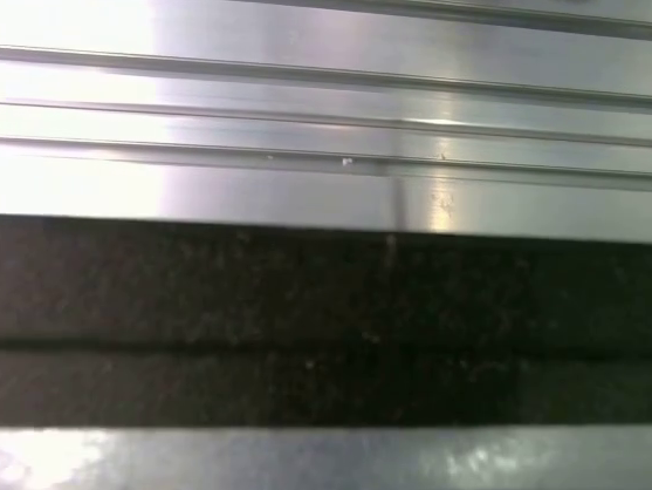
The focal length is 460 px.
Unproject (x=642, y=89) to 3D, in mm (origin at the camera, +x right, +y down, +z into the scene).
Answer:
(166, -82, 240)

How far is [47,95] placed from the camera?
7.90 inches

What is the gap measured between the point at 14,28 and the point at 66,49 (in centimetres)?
2.3

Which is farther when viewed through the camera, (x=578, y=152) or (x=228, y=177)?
(x=578, y=152)

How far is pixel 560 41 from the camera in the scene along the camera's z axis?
23.5cm

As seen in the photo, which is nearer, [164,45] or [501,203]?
[164,45]

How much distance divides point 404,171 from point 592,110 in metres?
0.107

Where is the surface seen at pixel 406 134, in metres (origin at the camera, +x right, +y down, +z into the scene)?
(0.039, -0.054, 0.224)

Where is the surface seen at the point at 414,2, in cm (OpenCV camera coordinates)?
(4.4, -11.8, 22.3)

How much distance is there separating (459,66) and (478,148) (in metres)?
0.041

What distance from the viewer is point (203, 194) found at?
0.688ft

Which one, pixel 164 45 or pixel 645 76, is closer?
pixel 164 45

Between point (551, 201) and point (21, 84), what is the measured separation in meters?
0.254

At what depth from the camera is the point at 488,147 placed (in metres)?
0.229

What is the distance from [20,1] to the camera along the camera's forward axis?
0.656 ft

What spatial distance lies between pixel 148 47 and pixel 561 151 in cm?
20.7

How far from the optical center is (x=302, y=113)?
21.7cm

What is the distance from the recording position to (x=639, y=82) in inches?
9.43

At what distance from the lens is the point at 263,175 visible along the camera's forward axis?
214 millimetres

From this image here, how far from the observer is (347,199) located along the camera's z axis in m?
0.219

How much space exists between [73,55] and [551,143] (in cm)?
23.2
